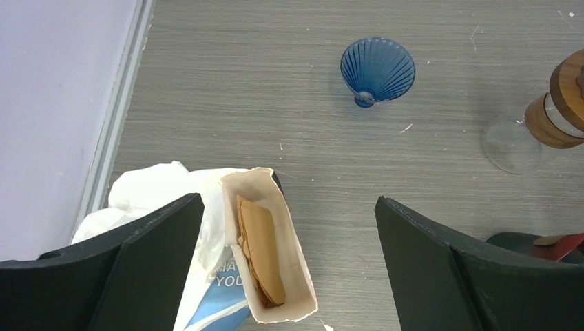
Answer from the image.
How far ahead of your fingertips is the blue ribbed cone, counting only the way the gripper faces?
[A] 60.6 cm
[B] 13.7 cm
[C] 6.5 cm
[D] 28.8 cm
D
Relative to where the hand is now, is the blue ribbed cone left or right?
[A] right
[B] left
A
